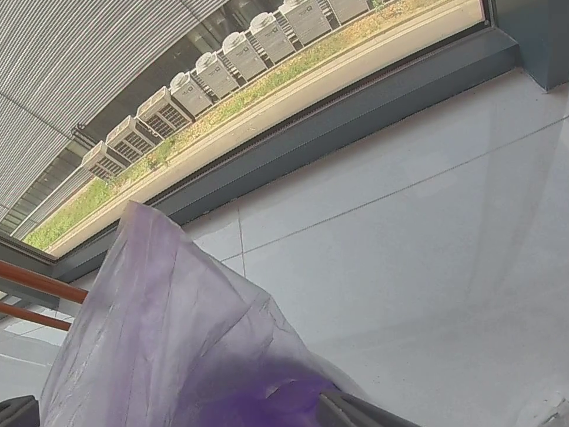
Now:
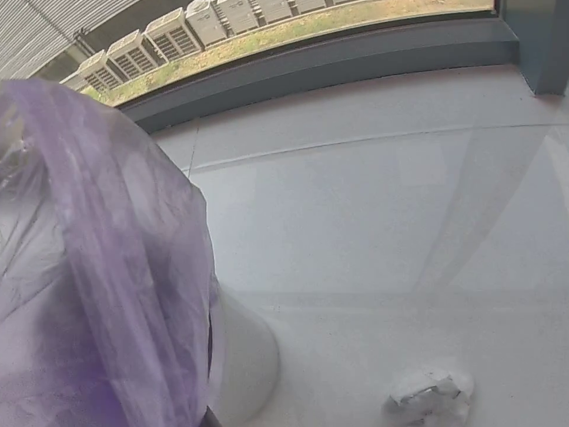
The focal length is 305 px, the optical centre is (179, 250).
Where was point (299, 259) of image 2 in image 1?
[385, 323]
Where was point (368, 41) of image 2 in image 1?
[384, 86]
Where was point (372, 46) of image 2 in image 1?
[389, 90]
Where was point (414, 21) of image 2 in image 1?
[418, 54]
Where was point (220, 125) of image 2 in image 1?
[260, 202]
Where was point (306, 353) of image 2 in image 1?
[417, 415]
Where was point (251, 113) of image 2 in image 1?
[288, 183]
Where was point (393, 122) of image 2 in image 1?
[432, 161]
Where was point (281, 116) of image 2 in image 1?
[320, 181]
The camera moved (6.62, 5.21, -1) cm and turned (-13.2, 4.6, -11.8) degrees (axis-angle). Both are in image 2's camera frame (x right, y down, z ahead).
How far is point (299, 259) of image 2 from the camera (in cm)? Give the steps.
Match in image 1: (385, 323)
Lens distortion: too large to triangulate
Depth ≈ 41.7 cm
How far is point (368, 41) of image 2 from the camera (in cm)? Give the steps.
Match in image 1: (384, 86)
Lens distortion: too large to triangulate
Depth ≈ 41.7 cm
